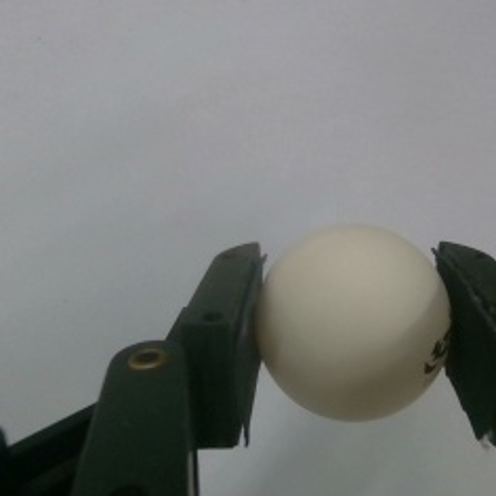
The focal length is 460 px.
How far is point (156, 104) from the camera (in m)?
0.259
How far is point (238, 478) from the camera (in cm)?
17.9
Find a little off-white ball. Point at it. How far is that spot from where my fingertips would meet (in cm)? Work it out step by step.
Where the fingertips would meet: pixel (343, 282), depth ≈ 11.4 cm
Little off-white ball: pixel (352, 312), depth ≈ 7.2 cm
Forward = object depth − fingertip depth = 7.2 − 11.4 = -4.2 cm
Right of the fingertips ≈ -0.2 cm
Down from the fingertips ≈ 0.2 cm
Distance = √(forward² + right² + down²) = √((-4.2)² + (-0.2)² + 0.2²) = 4.2 cm
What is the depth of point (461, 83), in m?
0.324
